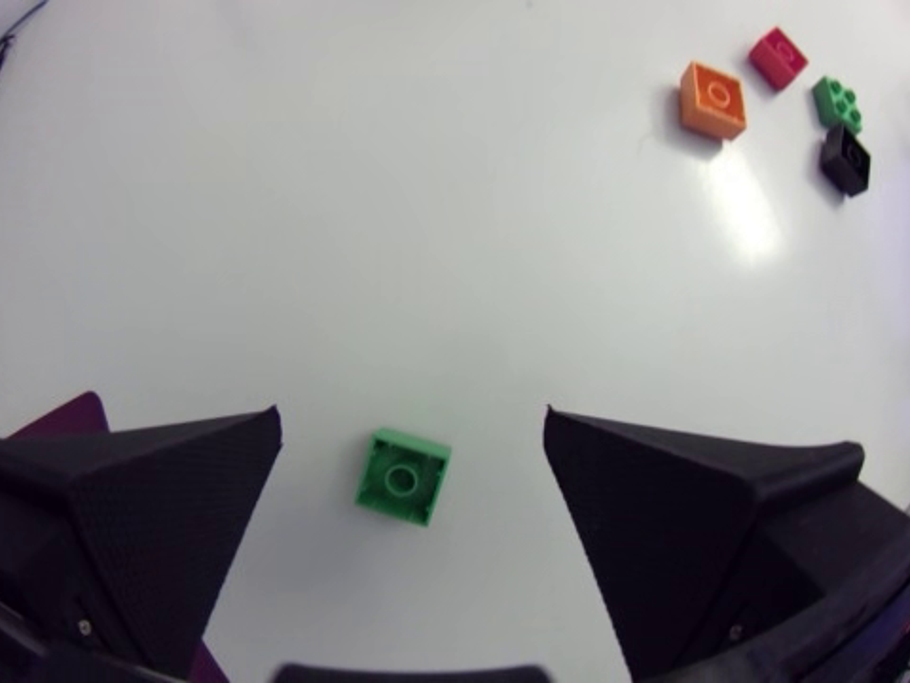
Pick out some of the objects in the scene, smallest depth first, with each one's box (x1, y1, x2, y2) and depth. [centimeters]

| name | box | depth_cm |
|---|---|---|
| orange toy block | [681, 63, 747, 140] | 15.7 |
| green toy block | [356, 429, 451, 526] | 17.5 |

